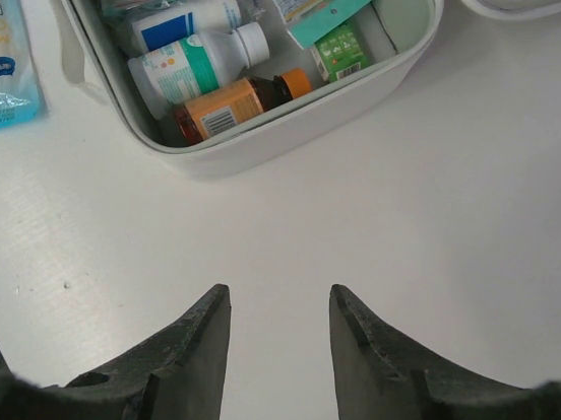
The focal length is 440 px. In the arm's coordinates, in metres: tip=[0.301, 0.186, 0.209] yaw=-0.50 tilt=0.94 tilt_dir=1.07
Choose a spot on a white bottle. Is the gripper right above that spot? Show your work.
White bottle: pixel (195, 65)
Going straight down, the gripper lands at: (280, 278)
Offset right in the image ≈ -0.060 m
Offset up in the image ≈ 0.151 m
Image right, in the arm's axes = (cos(yaw), sin(yaw)) = (cos(-0.50), sin(-0.50)) = (0.878, -0.479)
Image up, in the arm's axes = (-sin(yaw), cos(yaw)) = (0.479, 0.878)
Move = offset right × image right + offset up × image up = -0.060 × (0.878, -0.479) + 0.151 × (0.479, 0.878) = (0.020, 0.161) m
Target = tip + move = (0.301, 0.186) + (0.020, 0.161) = (0.321, 0.347) m
Length of the move = √(0.020² + 0.161²) = 0.162 m
Lined up (within 0.02 m)? 0.162 ≥ 0.02, so no
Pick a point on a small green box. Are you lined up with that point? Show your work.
Small green box: pixel (341, 60)
Going straight down, the gripper lands at: (280, 278)
Offset right in the image ≈ 0.048 m
Offset up in the image ≈ 0.167 m
Image right, in the arm's axes = (cos(yaw), sin(yaw)) = (cos(-0.50), sin(-0.50)) = (0.878, -0.479)
Image up, in the arm's axes = (-sin(yaw), cos(yaw)) = (0.479, 0.878)
Move = offset right × image right + offset up × image up = 0.048 × (0.878, -0.479) + 0.167 × (0.479, 0.878) = (0.122, 0.124) m
Target = tip + move = (0.301, 0.186) + (0.122, 0.124) = (0.423, 0.310) m
Length of the move = √(0.122² + 0.124²) = 0.174 m
Lined up (within 0.02 m)? 0.174 ≥ 0.02, so no
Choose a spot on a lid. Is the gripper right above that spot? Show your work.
Lid: pixel (252, 36)
Going straight down, the gripper lands at: (280, 278)
Offset right in the image ≈ -0.020 m
Offset up in the image ≈ 0.178 m
Image right, in the arm's axes = (cos(yaw), sin(yaw)) = (cos(-0.50), sin(-0.50)) = (0.878, -0.479)
Image up, in the arm's axes = (-sin(yaw), cos(yaw)) = (0.479, 0.878)
Move = offset right × image right + offset up × image up = -0.020 × (0.878, -0.479) + 0.178 × (0.479, 0.878) = (0.068, 0.166) m
Target = tip + move = (0.301, 0.186) + (0.068, 0.166) = (0.369, 0.352) m
Length of the move = √(0.068² + 0.166²) = 0.179 m
Lined up (within 0.02 m)? 0.179 ≥ 0.02, so no
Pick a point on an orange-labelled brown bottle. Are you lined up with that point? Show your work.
Orange-labelled brown bottle: pixel (243, 100)
Going straight down, the gripper lands at: (280, 278)
Offset right in the image ≈ -0.025 m
Offset up in the image ≈ 0.125 m
Image right, in the arm's axes = (cos(yaw), sin(yaw)) = (cos(-0.50), sin(-0.50)) = (0.878, -0.479)
Image up, in the arm's axes = (-sin(yaw), cos(yaw)) = (0.479, 0.878)
Move = offset right × image right + offset up × image up = -0.025 × (0.878, -0.479) + 0.125 × (0.479, 0.878) = (0.038, 0.122) m
Target = tip + move = (0.301, 0.186) + (0.038, 0.122) = (0.339, 0.308) m
Length of the move = √(0.038² + 0.122²) = 0.128 m
Lined up (within 0.02 m)? 0.128 ≥ 0.02, so no
